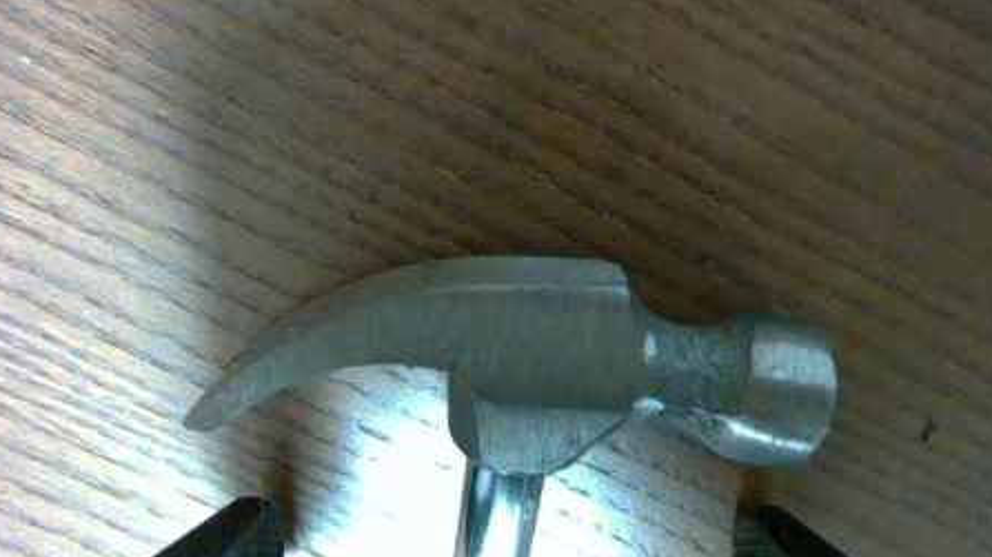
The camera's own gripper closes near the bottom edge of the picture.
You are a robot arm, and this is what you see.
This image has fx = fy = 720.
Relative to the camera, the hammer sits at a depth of 73 millimeters.
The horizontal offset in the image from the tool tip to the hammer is 7 millimeters to the right.
